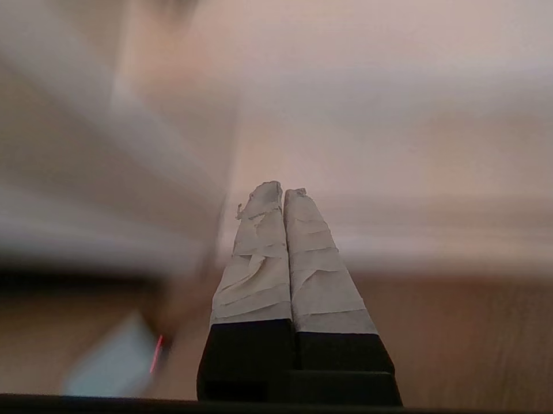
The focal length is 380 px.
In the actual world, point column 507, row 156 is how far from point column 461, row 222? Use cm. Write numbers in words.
fifteen centimetres

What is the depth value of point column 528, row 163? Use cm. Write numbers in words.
seventy-three centimetres

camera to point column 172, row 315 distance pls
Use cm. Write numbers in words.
seventy-nine centimetres

